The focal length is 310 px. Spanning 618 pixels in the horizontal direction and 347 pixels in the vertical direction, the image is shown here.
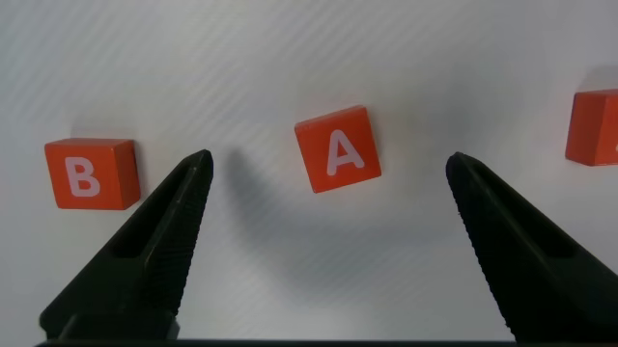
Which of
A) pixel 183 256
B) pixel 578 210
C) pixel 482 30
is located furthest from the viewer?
pixel 578 210

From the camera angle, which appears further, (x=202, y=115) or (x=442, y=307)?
(x=442, y=307)

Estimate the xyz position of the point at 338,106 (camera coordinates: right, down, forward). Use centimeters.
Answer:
(1.5, -2.9, 13.5)

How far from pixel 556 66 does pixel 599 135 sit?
0.032 metres

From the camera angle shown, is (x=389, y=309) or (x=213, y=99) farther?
(x=389, y=309)

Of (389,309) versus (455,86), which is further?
(389,309)

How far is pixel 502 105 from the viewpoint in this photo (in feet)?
0.440

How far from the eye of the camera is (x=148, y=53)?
5.12 inches

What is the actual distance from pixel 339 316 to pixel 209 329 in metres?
0.071

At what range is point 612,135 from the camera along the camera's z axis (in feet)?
0.405

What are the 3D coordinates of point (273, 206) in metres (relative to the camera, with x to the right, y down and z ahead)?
(-0.014, 0.016, 0.149)

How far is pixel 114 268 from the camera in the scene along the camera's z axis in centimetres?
7.1

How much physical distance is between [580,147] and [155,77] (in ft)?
0.606

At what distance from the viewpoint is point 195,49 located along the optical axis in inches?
5.10

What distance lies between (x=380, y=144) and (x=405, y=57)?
38 mm

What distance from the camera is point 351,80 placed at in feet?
0.433

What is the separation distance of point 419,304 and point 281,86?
13.1cm

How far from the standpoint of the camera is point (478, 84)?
0.132m

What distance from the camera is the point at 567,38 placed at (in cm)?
12.6

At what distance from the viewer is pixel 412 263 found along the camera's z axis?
156 millimetres

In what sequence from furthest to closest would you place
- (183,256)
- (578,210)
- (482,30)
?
(578,210) → (482,30) → (183,256)

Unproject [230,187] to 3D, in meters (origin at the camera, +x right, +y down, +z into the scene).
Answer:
(-0.034, 0.007, 0.146)

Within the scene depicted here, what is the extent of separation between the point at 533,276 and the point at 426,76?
0.285 feet
